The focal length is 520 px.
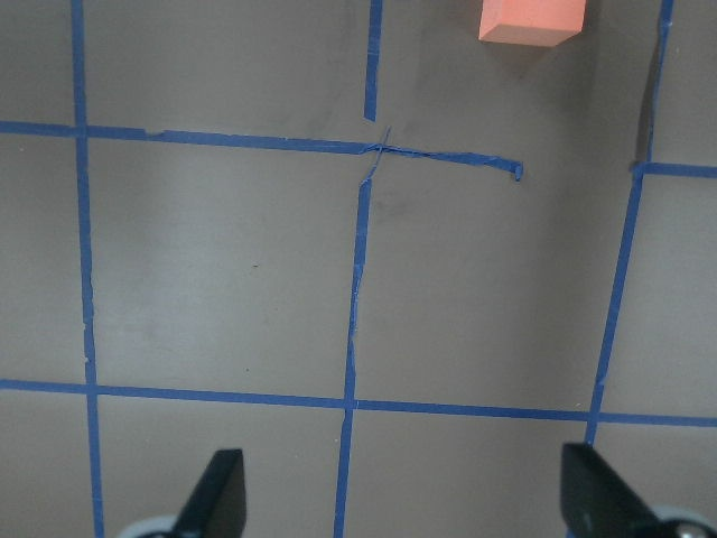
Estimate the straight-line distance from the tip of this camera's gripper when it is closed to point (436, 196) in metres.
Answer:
0.329

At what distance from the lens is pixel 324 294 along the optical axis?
480 millimetres

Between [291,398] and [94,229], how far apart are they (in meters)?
0.238

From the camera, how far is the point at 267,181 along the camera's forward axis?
456 millimetres

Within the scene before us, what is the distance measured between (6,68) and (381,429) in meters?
0.462

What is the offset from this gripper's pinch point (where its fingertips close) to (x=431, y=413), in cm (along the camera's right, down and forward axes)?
(5.8, 8.2, 34.9)

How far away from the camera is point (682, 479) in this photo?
52.8cm

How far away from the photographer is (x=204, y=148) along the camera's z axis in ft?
1.474

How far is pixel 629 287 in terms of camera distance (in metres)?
0.481

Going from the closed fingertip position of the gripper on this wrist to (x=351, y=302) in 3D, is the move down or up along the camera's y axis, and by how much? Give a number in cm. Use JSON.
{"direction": "up", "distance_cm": 2.9}

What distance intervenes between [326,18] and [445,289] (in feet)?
0.834

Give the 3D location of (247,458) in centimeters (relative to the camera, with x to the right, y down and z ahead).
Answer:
(-11.3, 18.8, 51.9)

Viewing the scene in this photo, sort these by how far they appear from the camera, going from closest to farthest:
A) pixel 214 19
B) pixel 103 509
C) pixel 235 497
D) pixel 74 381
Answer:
1. pixel 235 497
2. pixel 214 19
3. pixel 74 381
4. pixel 103 509

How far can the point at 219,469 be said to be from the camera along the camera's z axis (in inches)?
5.21

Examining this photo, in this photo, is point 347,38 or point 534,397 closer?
point 347,38

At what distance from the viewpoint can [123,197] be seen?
1.504ft

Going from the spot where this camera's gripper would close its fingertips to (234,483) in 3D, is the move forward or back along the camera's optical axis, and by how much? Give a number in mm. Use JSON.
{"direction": "back", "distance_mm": 26}

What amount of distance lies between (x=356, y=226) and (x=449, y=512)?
0.311m

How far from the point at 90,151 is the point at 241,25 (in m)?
0.170

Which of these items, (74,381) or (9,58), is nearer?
(9,58)

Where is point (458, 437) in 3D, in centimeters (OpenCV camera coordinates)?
(9.8, 16.5, 51.5)

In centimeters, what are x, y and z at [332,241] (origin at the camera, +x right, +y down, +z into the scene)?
(-2.5, -2.6, 46.9)

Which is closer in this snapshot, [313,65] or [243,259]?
[313,65]

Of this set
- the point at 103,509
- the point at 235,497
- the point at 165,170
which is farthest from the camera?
the point at 103,509

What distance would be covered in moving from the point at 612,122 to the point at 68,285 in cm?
50.5

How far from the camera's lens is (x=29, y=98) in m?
0.438

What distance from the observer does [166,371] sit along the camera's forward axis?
0.497 meters
